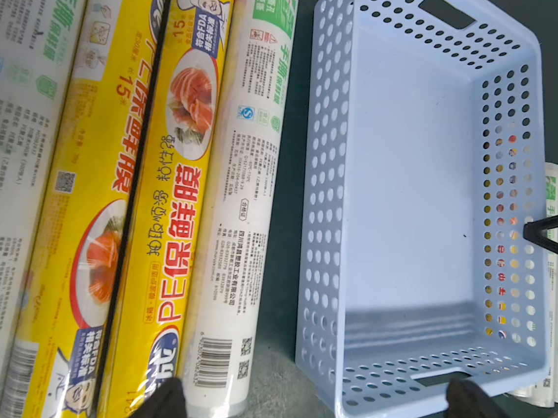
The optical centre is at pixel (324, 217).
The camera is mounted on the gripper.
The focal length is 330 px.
what's the x/y/z offset of the white roll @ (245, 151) from the fingertips in cm? camera axes: x right, y forward, z up [-5.0, 12.3, 8.9]
